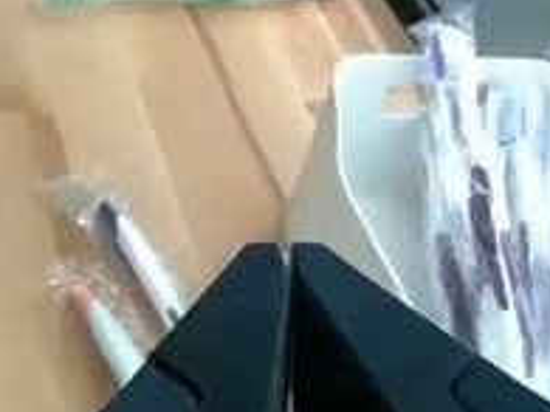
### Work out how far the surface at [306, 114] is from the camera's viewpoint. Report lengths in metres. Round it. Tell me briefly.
Its depth is about 0.46 m.

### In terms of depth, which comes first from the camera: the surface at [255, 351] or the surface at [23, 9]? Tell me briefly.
Going with the surface at [255, 351].

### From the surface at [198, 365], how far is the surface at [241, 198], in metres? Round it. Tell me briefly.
Somewhere around 0.33 m.

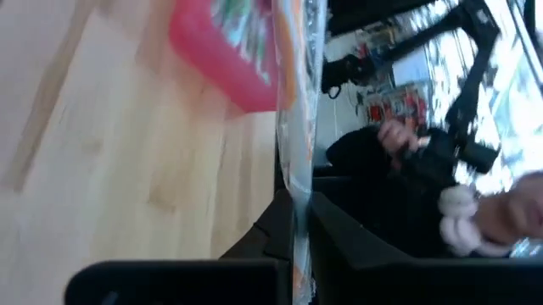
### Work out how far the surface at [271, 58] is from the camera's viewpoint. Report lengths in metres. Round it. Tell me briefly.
Its depth is about 0.45 m.

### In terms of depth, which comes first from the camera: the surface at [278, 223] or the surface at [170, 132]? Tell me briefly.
Going with the surface at [278, 223].

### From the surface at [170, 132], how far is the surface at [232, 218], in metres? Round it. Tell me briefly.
Somewhere around 0.13 m.

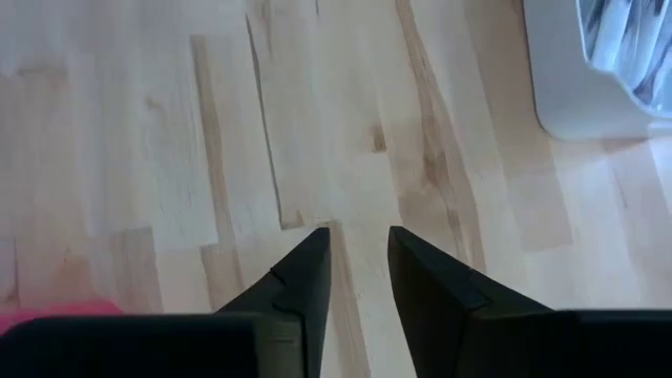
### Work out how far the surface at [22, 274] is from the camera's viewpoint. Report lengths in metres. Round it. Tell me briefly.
Its depth is about 0.22 m.

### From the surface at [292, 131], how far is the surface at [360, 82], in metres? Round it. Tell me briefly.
Somewhere around 0.07 m.

